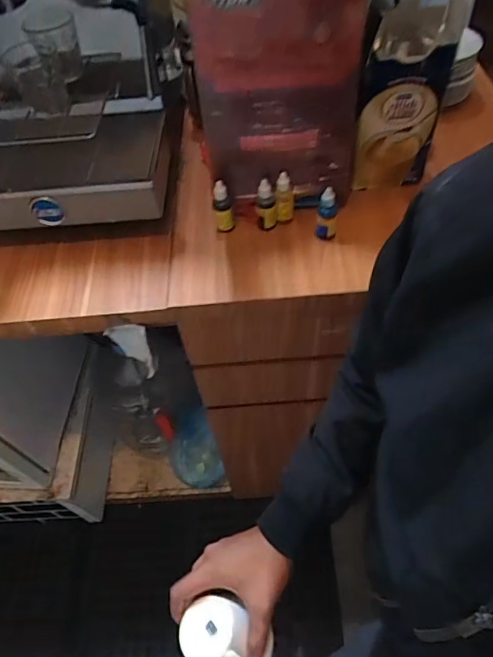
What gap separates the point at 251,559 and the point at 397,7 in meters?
0.671

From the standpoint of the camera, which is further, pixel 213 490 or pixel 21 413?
pixel 213 490

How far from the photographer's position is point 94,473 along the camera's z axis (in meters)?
1.448

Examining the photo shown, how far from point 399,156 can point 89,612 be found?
143.1cm

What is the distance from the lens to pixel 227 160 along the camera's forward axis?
0.669m

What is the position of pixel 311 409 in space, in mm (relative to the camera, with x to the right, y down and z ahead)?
(137, 171, 976)

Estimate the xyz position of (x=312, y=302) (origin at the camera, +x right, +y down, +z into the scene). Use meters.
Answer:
(0.094, -0.037, 0.664)

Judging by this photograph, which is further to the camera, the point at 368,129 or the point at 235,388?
the point at 235,388

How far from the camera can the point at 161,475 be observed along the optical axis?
147.4 centimetres

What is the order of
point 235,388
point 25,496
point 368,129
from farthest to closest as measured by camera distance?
1. point 25,496
2. point 235,388
3. point 368,129

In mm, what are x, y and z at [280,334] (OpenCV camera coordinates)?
(53, 10, 730)

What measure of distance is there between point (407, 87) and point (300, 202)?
21.7cm

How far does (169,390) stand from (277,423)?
0.736 metres

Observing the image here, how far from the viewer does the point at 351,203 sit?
0.788 m

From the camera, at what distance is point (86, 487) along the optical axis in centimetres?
142.5

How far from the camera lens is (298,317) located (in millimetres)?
695

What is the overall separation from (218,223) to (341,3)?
13.19 inches

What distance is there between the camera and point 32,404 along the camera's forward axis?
4.187 ft

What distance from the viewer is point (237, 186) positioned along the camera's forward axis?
71.1cm

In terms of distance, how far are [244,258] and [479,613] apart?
0.539 metres

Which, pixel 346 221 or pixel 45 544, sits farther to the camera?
pixel 45 544

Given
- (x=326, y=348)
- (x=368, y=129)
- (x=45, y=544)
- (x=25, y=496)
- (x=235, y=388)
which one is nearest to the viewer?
(x=368, y=129)

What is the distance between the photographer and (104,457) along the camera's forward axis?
4.842ft
